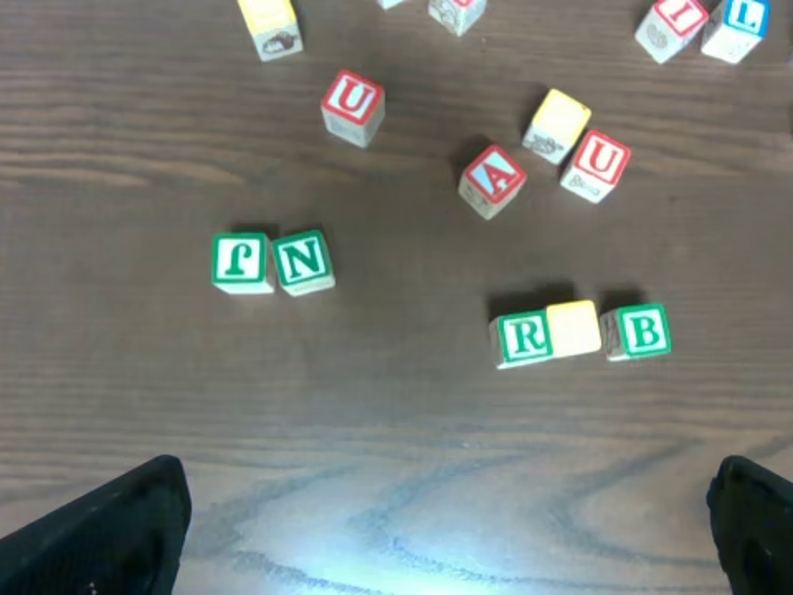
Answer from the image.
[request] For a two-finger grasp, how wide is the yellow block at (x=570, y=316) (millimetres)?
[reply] 28 millimetres
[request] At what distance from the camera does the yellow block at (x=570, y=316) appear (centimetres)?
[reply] 31.9 centimetres
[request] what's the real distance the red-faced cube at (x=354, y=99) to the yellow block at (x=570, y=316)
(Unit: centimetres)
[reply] 18.6 centimetres
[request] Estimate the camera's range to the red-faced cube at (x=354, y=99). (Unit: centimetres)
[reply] 33.0 centimetres
